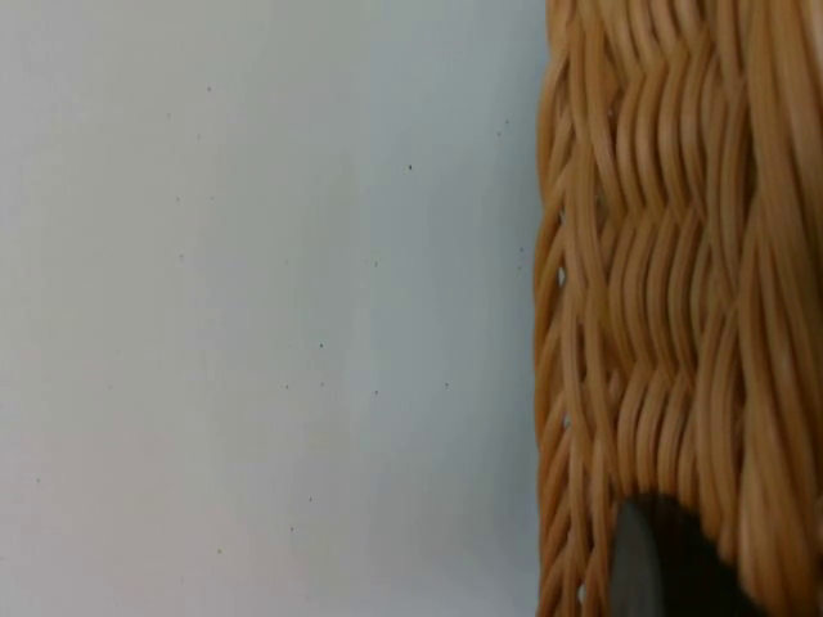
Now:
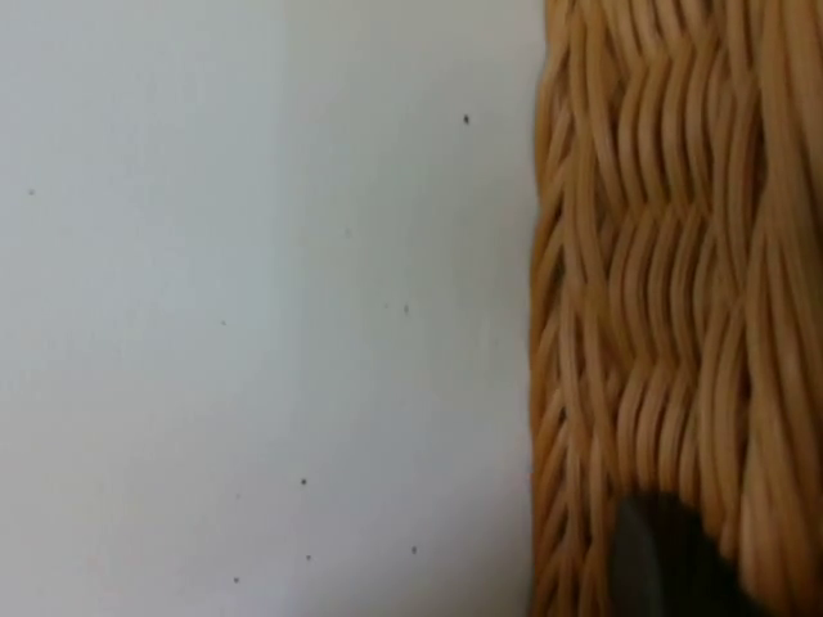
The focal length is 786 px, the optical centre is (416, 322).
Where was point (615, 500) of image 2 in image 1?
moved
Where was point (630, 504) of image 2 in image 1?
on the gripper
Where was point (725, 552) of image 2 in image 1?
on the gripper
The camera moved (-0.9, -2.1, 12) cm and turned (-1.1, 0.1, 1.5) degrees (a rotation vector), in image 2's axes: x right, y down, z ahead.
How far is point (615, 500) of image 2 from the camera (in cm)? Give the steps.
Same point in image 1: it moved, so can't triangulate
Estimated depth ≈ 12.4 cm
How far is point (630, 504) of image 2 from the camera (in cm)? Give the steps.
Same point in image 1: it moves with the camera, so can't triangulate
Estimated depth ≈ 11.4 cm
